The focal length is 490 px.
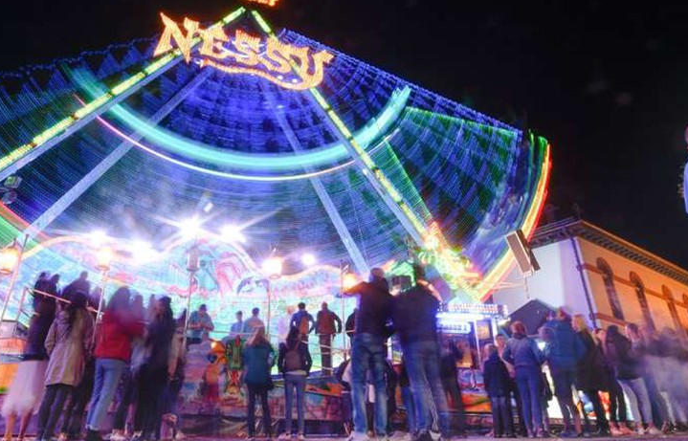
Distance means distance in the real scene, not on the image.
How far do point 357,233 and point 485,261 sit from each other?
6010mm

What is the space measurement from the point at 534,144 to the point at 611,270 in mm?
17960

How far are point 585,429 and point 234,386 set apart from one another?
6.36 m

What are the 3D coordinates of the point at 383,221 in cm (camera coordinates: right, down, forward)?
(162, 2, 2108)

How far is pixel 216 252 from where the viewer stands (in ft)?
44.8

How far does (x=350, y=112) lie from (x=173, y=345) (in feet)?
43.0

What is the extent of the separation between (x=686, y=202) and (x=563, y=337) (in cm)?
613

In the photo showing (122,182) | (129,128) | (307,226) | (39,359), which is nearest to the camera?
(39,359)

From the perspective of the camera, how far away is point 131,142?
16646 millimetres

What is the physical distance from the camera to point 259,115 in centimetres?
1926

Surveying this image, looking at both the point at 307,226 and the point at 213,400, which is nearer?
the point at 213,400

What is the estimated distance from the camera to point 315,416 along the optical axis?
926 centimetres

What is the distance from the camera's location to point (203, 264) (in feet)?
44.9

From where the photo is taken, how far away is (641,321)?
97.4 ft

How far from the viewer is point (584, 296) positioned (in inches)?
1062

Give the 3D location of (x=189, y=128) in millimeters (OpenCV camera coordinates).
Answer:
(-5903, -3521, 18099)

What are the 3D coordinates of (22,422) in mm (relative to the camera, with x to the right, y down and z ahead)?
(-3701, 2323, 5359)

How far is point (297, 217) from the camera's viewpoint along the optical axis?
24.0 m

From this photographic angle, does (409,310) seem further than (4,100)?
No

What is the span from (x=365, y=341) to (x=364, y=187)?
15.6m

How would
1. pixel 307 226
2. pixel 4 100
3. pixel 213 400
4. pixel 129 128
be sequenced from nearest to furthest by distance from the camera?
1. pixel 213 400
2. pixel 4 100
3. pixel 129 128
4. pixel 307 226

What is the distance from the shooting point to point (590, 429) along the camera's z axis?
9333 mm

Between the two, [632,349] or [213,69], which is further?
[213,69]
